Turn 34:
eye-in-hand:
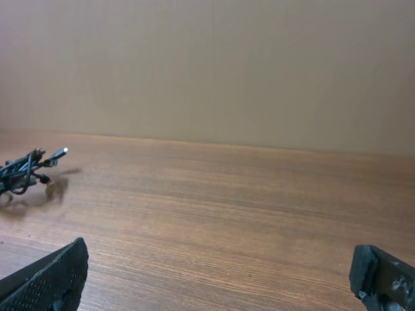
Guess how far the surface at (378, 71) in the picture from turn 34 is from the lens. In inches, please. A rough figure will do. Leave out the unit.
20
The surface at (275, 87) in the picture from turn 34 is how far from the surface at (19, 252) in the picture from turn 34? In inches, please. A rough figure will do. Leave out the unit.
20
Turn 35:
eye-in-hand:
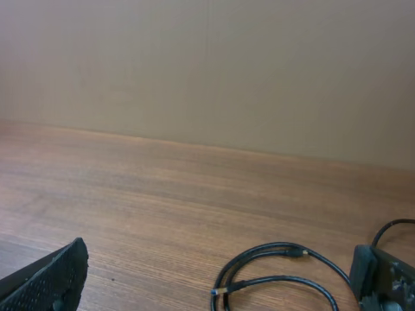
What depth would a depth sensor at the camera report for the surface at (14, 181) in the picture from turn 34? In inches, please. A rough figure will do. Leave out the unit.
20
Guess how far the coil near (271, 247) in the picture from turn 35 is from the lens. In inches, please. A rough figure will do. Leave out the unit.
14
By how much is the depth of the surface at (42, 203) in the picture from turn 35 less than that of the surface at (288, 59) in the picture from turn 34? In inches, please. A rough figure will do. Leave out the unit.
4
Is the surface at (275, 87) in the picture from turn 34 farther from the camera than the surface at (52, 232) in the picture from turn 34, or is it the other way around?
surface at (275, 87) in the picture from turn 34
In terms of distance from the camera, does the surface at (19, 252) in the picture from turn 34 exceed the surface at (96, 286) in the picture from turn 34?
Yes
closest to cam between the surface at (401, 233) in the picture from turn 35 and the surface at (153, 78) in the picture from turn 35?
surface at (401, 233) in the picture from turn 35
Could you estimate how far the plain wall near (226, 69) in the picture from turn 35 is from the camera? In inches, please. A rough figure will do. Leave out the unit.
23
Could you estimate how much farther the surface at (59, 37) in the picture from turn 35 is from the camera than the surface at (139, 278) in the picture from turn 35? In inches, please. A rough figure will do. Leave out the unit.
14
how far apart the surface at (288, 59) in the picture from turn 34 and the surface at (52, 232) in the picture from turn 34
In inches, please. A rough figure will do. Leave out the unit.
20
